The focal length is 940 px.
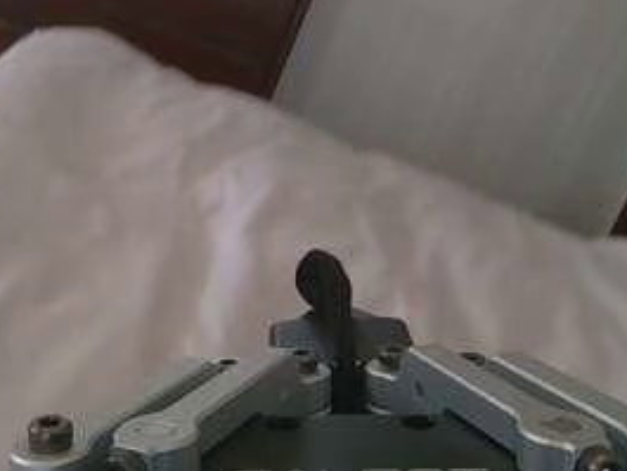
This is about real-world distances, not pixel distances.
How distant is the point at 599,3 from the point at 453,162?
83.3 centimetres

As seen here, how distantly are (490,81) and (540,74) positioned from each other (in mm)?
199

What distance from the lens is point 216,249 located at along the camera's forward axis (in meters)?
0.858

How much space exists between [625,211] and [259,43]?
1.711m

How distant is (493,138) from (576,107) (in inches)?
13.78

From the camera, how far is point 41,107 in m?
1.020

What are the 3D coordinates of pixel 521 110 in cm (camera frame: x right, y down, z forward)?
(81.9, -49.8, 367.8)

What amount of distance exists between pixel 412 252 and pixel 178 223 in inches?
13.09

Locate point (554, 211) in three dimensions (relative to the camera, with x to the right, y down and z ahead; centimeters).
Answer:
(97.7, -10.3, 384.0)

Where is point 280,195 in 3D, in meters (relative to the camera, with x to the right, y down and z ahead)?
(-0.037, -0.046, 1.051)

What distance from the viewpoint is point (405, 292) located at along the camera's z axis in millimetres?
921

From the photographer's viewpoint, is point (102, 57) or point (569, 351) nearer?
point (569, 351)

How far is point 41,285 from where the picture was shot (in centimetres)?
63.4

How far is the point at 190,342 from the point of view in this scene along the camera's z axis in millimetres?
665

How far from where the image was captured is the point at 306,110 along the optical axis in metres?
3.582

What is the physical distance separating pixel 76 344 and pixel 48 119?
469 mm

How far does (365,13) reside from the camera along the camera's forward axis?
3478mm

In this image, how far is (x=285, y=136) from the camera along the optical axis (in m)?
1.339

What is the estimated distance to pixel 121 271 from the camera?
71.8 cm
